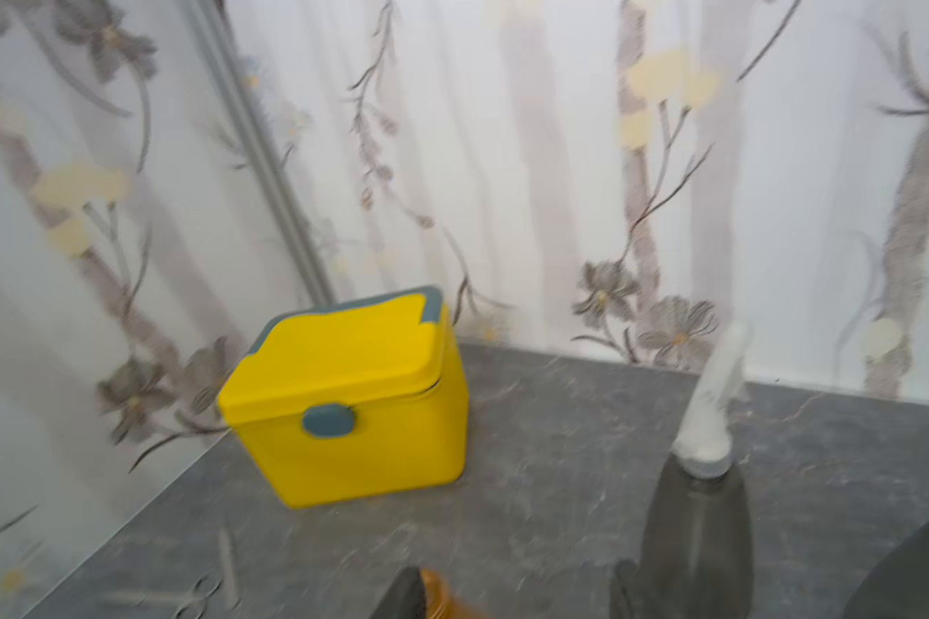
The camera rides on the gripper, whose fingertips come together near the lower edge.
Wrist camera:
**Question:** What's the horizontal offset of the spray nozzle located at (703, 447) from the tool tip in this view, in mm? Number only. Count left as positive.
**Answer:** -116

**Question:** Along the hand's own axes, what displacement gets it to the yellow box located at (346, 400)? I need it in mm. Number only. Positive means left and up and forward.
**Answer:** (153, -167, 303)

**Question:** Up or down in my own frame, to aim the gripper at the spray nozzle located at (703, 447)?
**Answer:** down

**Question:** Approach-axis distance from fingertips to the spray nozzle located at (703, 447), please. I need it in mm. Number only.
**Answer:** 165

